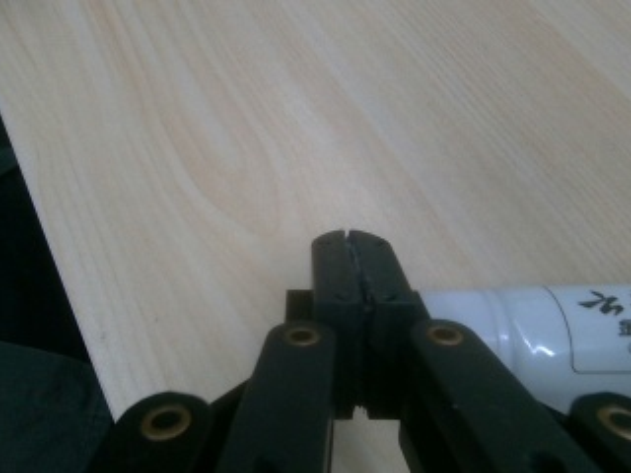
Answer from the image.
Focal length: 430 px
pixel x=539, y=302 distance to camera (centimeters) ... 10
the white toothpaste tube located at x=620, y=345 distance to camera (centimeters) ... 9
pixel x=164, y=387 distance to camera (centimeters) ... 12
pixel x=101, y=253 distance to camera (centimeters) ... 13
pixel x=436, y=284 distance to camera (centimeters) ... 13
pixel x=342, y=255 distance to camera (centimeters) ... 9
